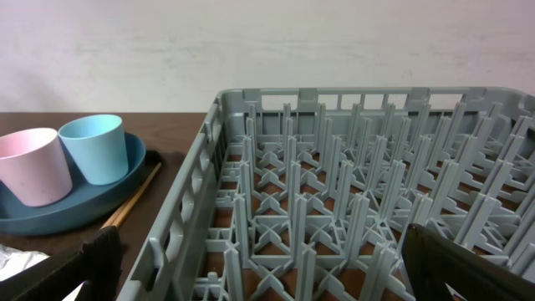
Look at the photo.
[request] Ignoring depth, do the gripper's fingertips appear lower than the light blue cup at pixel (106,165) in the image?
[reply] Yes
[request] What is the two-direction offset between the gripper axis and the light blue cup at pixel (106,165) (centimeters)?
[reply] 21.5 centimeters left, then 10.0 centimeters down
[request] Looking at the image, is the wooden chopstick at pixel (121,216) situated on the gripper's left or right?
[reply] Left
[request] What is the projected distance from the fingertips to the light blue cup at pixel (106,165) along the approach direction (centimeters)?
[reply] 24.8 centimeters
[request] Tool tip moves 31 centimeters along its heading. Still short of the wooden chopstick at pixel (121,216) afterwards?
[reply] No
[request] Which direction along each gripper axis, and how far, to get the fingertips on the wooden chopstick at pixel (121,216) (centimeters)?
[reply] 17.6 centimeters left, then 13.9 centimeters down, then 19.2 centimeters forward
